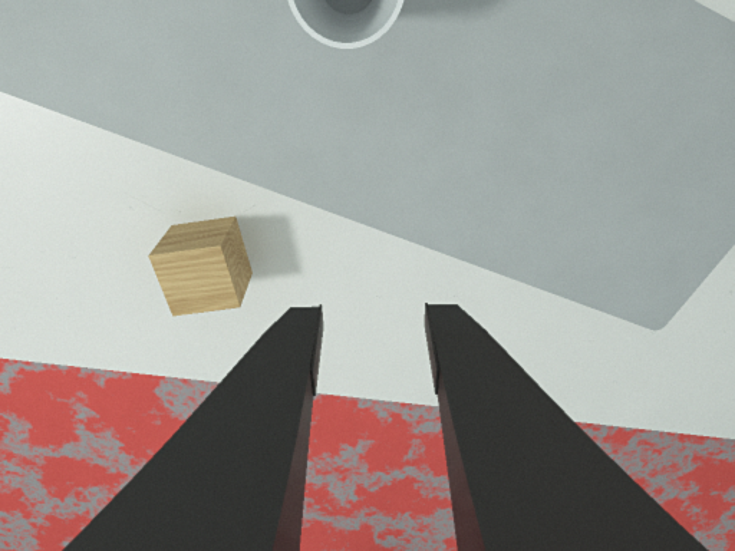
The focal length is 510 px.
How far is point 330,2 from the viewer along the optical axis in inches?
14.39

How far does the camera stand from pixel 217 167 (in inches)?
16.87

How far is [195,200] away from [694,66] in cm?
41.7

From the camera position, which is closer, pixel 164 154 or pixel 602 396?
pixel 164 154

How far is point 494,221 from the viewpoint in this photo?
1.502ft

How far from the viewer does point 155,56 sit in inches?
15.16

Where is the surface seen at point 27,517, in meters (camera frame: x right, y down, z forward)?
(-1.161, 0.827, 1.744)

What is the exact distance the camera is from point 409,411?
152.8 centimetres

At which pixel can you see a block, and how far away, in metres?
(203, 266), 0.409 metres

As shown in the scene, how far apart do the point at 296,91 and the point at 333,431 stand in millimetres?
1321

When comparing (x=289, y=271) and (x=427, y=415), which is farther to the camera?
(x=427, y=415)

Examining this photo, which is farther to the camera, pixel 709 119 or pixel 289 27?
pixel 709 119

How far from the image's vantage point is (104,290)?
48.8 cm

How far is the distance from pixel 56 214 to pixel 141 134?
0.114m

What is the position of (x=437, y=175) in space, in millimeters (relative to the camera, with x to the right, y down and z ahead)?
(59, -85, 436)

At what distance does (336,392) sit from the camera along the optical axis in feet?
1.829

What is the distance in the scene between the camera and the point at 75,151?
421mm

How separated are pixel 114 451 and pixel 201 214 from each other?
144.2 cm
